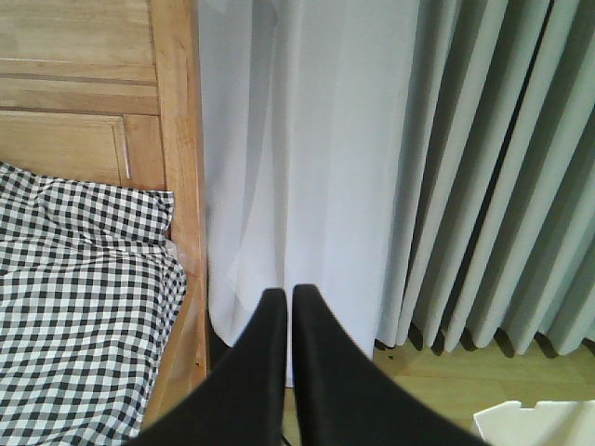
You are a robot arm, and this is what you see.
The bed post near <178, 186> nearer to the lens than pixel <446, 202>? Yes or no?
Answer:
yes
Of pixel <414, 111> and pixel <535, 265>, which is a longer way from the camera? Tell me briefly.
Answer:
Probably pixel <535, 265>.
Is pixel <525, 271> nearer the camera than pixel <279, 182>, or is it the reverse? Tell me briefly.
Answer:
Going with pixel <279, 182>.
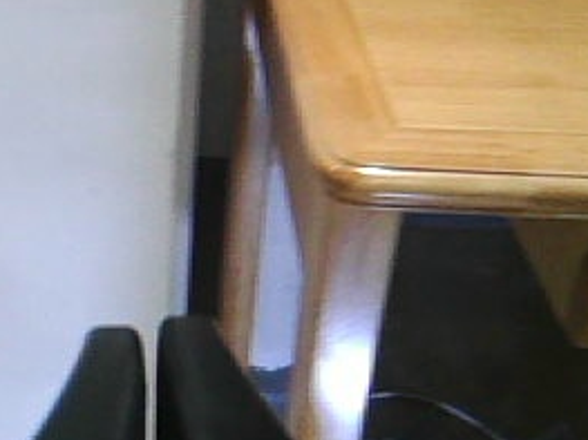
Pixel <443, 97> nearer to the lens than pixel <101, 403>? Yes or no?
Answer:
no
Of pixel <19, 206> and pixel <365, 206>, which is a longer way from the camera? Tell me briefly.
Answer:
Probably pixel <19, 206>.
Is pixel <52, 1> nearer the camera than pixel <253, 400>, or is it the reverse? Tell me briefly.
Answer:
Going with pixel <253, 400>.
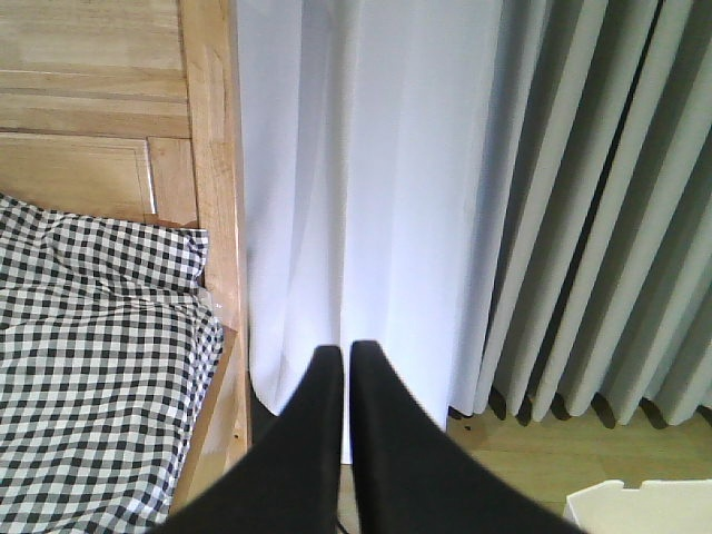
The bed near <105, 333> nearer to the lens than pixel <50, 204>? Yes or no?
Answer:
yes
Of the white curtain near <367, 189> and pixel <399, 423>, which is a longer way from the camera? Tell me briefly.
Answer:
Probably the white curtain near <367, 189>.
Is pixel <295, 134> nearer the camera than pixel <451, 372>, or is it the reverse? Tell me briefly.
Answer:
Going with pixel <295, 134>.
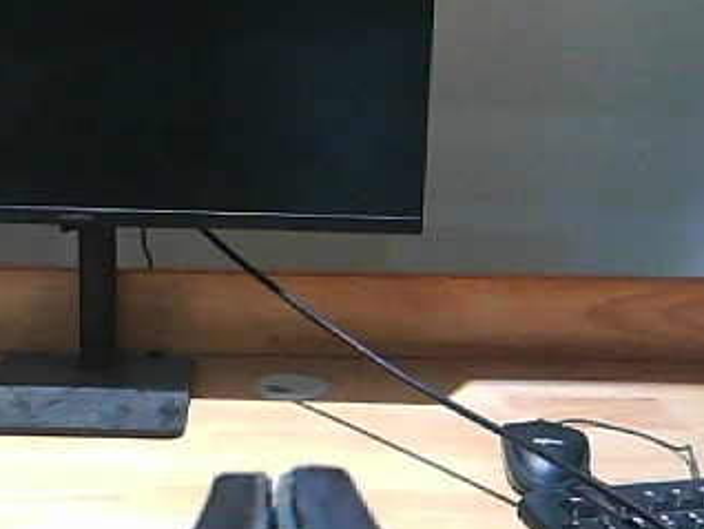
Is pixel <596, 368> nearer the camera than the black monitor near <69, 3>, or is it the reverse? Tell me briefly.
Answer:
Going with the black monitor near <69, 3>.
